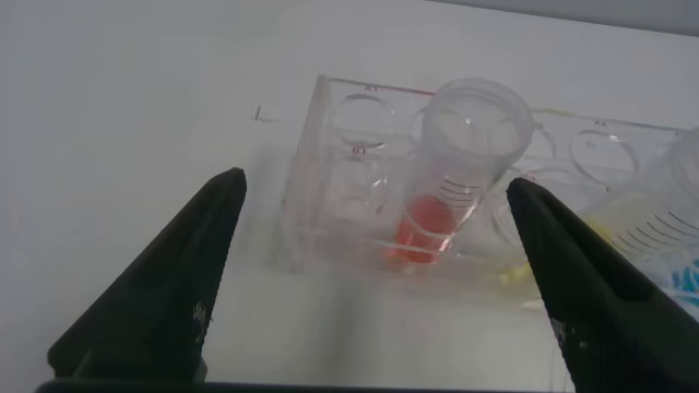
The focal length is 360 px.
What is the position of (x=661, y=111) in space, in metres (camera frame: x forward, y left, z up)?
(0.266, -0.238, 0.067)

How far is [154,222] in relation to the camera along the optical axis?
0.211m

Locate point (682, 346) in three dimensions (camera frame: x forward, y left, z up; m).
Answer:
(0.064, -0.061, -0.027)

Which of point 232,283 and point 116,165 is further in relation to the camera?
point 116,165

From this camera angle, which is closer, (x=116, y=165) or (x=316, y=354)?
(x=316, y=354)

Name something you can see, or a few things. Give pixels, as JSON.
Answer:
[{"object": "clear rack", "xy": [333, 164]}]

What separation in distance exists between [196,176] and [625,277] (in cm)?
22.0

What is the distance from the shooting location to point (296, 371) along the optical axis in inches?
7.06

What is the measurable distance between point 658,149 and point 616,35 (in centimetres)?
11.8

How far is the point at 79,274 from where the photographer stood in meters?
0.196

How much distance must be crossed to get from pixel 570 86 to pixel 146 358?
320 mm

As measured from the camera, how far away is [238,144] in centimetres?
23.8

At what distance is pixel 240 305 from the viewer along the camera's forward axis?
193mm

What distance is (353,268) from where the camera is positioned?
0.669ft

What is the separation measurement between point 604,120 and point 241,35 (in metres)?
0.285

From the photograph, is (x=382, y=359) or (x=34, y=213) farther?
(x=34, y=213)

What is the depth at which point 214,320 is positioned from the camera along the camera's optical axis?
0.619 feet

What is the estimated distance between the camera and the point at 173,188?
22.2 cm
